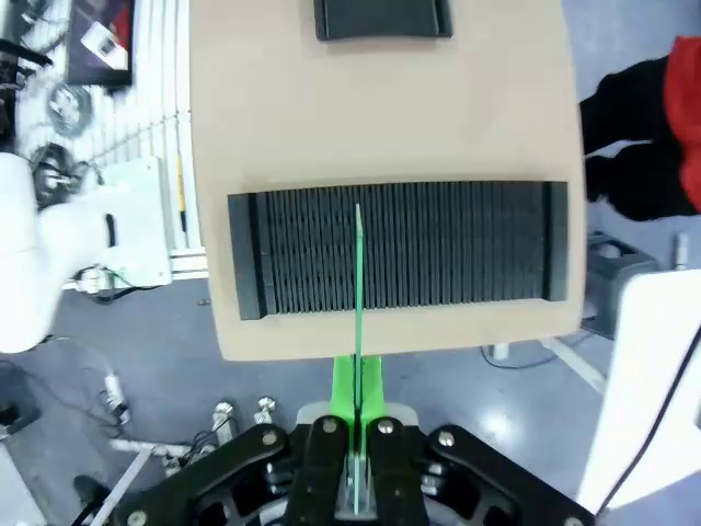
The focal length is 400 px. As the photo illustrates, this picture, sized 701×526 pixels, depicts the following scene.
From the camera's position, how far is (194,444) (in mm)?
1686

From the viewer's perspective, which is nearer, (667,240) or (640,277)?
(640,277)

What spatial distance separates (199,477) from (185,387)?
1.761 metres

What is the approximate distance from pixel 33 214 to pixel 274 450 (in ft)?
1.614

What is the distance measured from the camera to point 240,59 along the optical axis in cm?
50.6

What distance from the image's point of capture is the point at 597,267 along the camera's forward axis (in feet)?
3.903

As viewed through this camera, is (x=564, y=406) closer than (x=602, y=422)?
No

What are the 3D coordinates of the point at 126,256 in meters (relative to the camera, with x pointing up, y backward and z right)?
(0.028, -0.596, -0.388)

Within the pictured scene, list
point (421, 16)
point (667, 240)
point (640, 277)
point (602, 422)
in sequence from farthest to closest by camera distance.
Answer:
point (667, 240) > point (602, 422) > point (640, 277) > point (421, 16)

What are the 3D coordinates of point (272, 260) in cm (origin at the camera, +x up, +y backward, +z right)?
(1.8, -55.1, -11.6)

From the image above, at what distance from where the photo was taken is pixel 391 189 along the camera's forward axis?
53.0cm

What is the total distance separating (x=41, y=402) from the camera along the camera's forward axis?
1.699 metres

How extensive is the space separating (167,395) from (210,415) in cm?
23.0

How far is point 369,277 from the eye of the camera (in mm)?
556

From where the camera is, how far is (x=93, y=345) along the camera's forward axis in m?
1.598

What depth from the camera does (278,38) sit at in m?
0.500

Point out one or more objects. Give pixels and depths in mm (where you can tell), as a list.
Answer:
- ribbed black rack [460, 246]: 547 mm
- green BCB [357, 275]

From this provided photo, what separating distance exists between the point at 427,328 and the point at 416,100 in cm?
33.7
